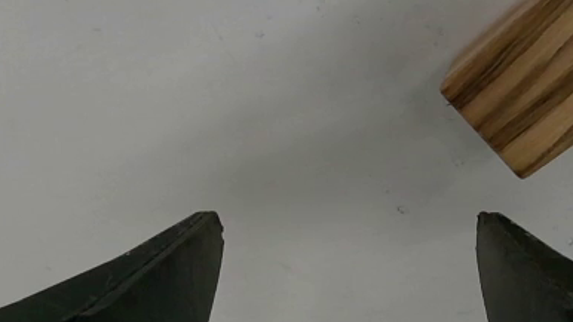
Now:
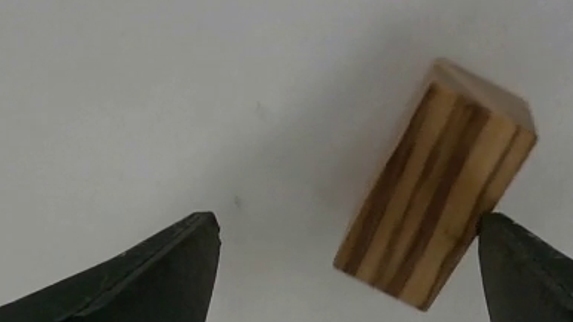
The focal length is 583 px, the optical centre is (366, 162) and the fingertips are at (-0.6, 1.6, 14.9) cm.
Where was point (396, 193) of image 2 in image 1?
[559, 23]
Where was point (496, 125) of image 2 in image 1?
out of view
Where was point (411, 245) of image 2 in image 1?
[549, 91]
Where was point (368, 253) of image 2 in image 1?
[493, 85]
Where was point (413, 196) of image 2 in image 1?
out of view
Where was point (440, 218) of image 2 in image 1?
out of view
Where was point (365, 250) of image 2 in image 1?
[491, 80]
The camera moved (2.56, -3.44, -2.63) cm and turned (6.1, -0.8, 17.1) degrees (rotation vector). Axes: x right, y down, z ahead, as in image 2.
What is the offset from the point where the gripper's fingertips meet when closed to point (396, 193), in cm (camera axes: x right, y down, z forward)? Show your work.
In image 1: (559, 23)
Lens distortion: small
With the camera's turn undone = (559, 23) rotated by (-6.1, 0.8, -17.1) degrees = (524, 36)
Shift in y = 36 - 193 = -157 px
Pixels from centre = 36 - 162 = -126 px
Depth = (focal length * move down - pixels from centre * move ahead) / shift = (583 * (-3.44) - (-126) * (-2.63)) / (-157) = (-2005.52 - 331.38) / (-157) = -2336.9 / (-157) = 14.9 cm
Right of the camera = (x - centre x) * depth / focal length = (396 - 366) * 14.9 / 583 = 0.8 cm
Down from the camera = (y - centre y) * depth / focal length = (193 - 162) * 14.9 / 583 = 0.8 cm
Offset = (right, down, depth) - fingertips = (0.8, 0.8, 14.9) - (-0.6, 1.6, 14.9) = (1.4, -0.8, 0.0) cm
Between the fingers? maybe
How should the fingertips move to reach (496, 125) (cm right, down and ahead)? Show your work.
In image 1: out of view, so can't triangulate
Depth by eye: about 13.6 cm
Right of the camera = (x - centre x) * depth / focal length = (496 - 366) * 13.6 / 583 = 3.0 cm
Down from the camera = (y - centre y) * depth / focal length = (125 - 162) * 13.6 / 583 = -0.9 cm
Offset = (right, down, depth) - fingertips = (3.0, -0.9, 13.6) - (-0.6, 1.6, 14.9) = (3.6, -2.5, -1.3) cm
Between the fingers? no
